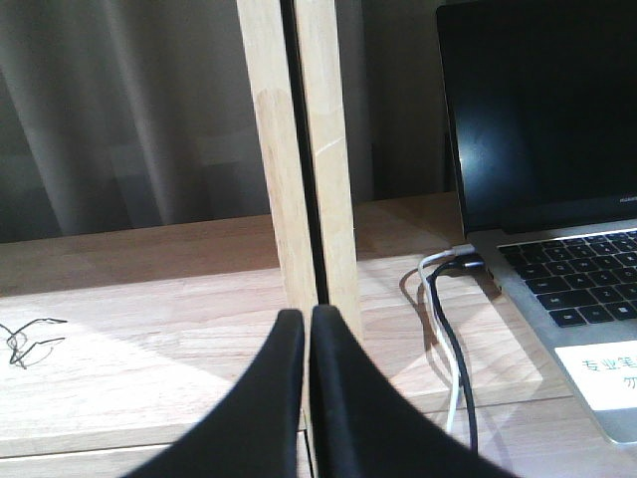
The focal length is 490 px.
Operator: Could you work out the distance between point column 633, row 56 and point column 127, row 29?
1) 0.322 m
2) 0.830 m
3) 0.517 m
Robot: 3)
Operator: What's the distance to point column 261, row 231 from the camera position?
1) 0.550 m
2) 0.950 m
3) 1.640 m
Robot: 1)
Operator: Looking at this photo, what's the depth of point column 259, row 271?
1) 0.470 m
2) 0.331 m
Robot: 1)
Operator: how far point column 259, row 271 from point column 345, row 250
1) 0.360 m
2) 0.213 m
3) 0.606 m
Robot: 2)
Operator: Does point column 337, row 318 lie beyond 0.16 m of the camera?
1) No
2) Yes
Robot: 1)
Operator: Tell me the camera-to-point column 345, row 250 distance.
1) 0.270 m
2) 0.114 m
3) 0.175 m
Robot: 1)
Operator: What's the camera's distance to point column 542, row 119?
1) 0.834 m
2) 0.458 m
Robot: 2)
